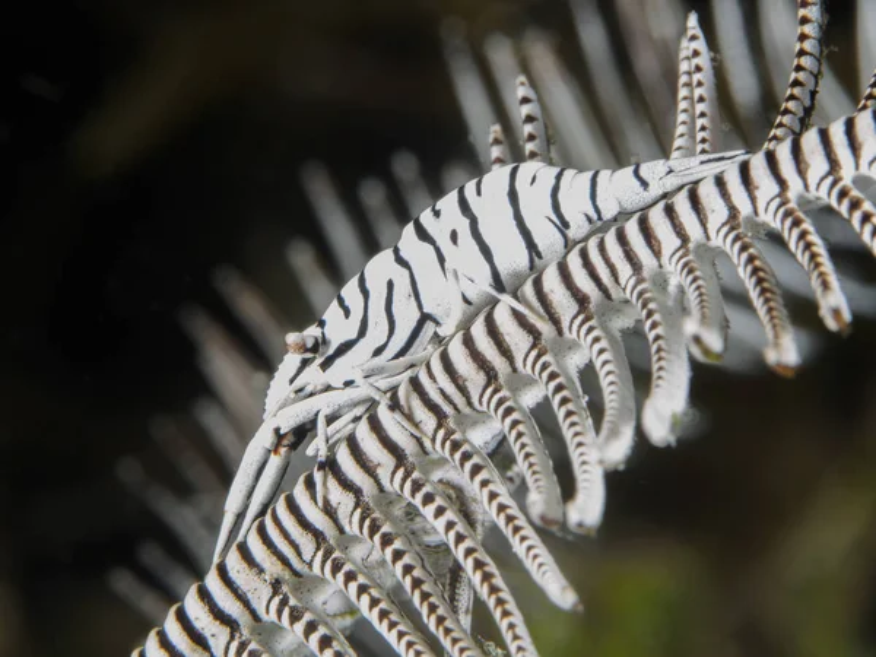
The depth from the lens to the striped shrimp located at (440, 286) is 46 millimeters.
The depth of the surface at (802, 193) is 37 millimeters.
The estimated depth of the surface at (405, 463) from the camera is 42 millimeters.
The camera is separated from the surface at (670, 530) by 40 millimeters.
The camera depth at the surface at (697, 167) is 40 millimeters.
